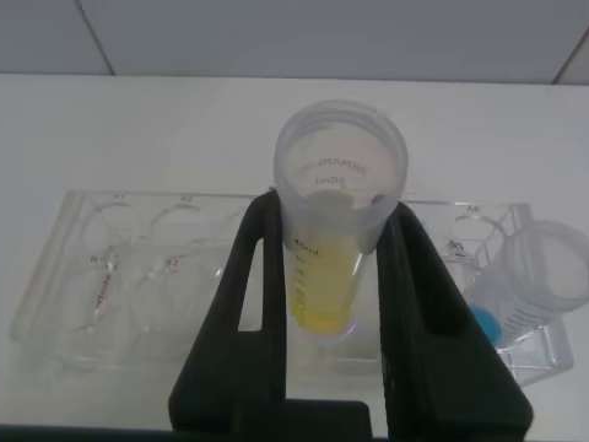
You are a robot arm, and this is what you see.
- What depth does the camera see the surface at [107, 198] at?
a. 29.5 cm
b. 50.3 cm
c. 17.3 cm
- a
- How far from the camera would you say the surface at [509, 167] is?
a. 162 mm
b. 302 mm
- b
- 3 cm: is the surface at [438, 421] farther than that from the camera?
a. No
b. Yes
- b
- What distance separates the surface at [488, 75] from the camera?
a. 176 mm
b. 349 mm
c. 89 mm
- b
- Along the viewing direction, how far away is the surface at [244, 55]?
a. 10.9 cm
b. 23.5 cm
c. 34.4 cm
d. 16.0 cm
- c
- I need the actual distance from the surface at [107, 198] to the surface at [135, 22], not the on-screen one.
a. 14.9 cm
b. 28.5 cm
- a
